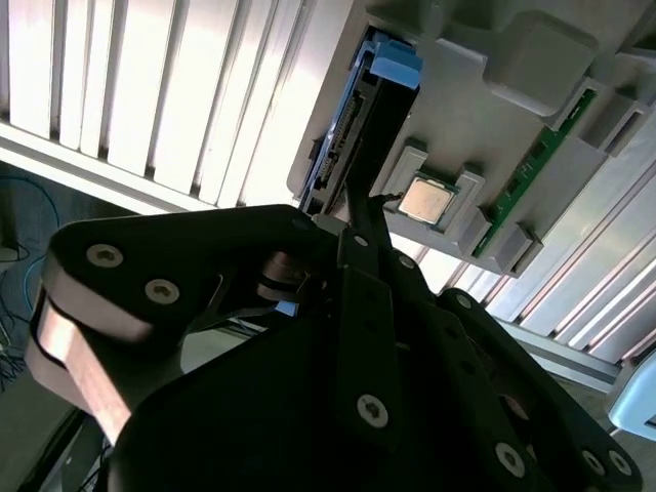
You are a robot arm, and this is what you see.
(1) one word, left or right: which side of the green memory stick near (533,169) is the chip near (425,200) on in the picture?
Solution: left
(2) Would the chip near (425,200) be too wide for fingers opened to 2 cm?
Solution: yes
(3) If the robot picked up the green memory stick near (533,169) and carried it to the disk near (374,114), would that object end up farther from the camera or closer to it than where it started?
Solution: closer
